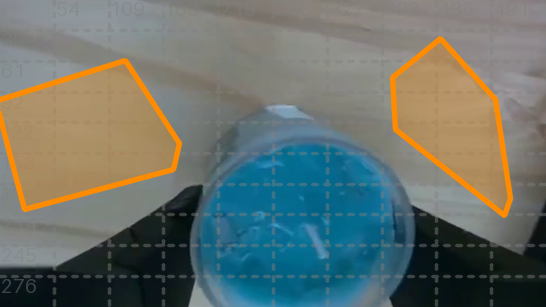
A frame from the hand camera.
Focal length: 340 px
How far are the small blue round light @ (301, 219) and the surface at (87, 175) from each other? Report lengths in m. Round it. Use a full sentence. The small blue round light @ (301, 219) and the surface at (87, 175) are 0.08 m apart.
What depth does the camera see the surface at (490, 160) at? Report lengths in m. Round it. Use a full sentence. The z-distance from the camera to the surface at (490, 160) is 0.13 m.
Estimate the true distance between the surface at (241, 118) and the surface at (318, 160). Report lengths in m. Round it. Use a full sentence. A straight line from the surface at (241, 118) to the surface at (318, 160) would be 0.04 m long.
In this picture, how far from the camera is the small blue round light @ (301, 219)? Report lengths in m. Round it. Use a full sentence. The estimated depth of the small blue round light @ (301, 219) from the camera is 0.08 m.
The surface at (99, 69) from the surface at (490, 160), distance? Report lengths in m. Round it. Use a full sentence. The actual distance between the surface at (99, 69) and the surface at (490, 160) is close to 0.14 m.
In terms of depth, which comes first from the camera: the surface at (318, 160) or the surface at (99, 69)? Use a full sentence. Of the surface at (318, 160) and the surface at (99, 69), nearest the camera position is the surface at (318, 160).
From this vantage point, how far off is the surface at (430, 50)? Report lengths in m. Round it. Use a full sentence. The surface at (430, 50) appears at a camera distance of 0.11 m.
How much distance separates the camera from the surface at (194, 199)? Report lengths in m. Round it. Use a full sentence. The distance from the camera to the surface at (194, 199) is 0.09 m.
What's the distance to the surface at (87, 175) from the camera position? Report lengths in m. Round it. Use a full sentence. From the lens, the surface at (87, 175) is about 0.11 m away.
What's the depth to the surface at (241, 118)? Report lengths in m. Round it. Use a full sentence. The estimated depth of the surface at (241, 118) from the camera is 0.11 m.
